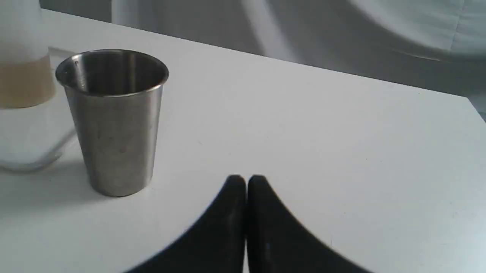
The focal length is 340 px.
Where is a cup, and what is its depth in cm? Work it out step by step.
Position in the image: (112, 80)
Opposite edges: (104, 49), (147, 183)
Apparent size = √((147 − 104)² + (183 − 49)²) = 141 px
Physical size ≈ 13.7 cm
Distance from the camera = focal length × physical size / apparent size = 340 × 13.7 / 141 = 33.0 cm
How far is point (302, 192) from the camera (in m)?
0.38
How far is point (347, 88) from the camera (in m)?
0.64
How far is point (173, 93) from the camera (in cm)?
52.0
